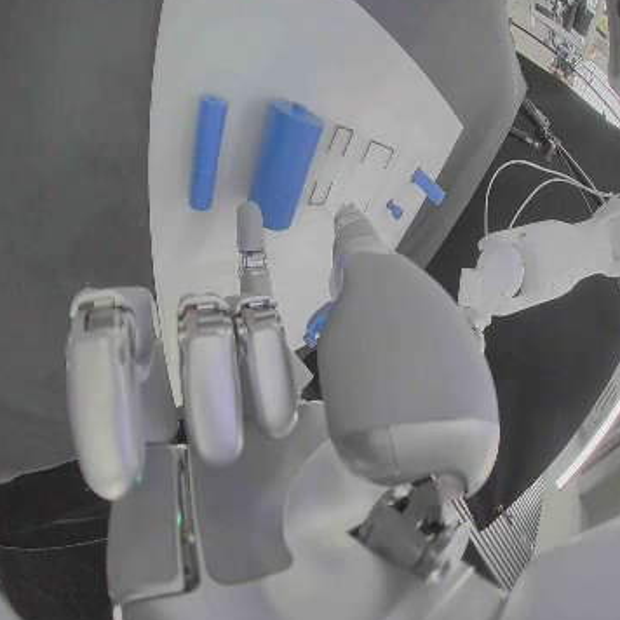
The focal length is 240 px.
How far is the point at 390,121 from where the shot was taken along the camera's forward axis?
181 millimetres

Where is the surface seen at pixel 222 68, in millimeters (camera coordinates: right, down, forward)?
(-45, -94, 85)

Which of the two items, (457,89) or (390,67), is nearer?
(390,67)

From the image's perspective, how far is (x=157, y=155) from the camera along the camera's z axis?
0.10m

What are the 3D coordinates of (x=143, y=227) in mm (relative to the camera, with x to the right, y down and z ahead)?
(-106, -39, 122)

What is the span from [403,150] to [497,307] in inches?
10.57

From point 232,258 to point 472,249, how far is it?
32.85 inches

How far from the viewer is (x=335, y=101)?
0.450 ft

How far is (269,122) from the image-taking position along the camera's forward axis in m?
0.11

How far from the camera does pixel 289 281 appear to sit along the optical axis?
26.0 centimetres

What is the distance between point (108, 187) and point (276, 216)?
102mm

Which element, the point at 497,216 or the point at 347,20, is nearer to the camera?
the point at 347,20

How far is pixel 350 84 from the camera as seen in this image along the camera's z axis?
0.438 ft

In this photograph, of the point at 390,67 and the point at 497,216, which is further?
the point at 497,216

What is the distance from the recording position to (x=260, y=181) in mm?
129

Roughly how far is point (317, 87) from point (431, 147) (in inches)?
8.25

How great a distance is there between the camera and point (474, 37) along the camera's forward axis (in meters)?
0.16

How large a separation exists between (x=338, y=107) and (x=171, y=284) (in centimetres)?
16.3

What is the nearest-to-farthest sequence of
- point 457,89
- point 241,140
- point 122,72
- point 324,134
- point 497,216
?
point 122,72
point 241,140
point 324,134
point 457,89
point 497,216

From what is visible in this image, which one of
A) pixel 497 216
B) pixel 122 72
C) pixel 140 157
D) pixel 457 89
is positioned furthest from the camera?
pixel 497 216

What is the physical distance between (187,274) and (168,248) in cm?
2.7

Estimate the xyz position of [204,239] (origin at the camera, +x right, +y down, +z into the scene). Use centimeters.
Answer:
(-7.5, -3.8, 15.2)

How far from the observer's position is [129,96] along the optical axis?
0.07 metres
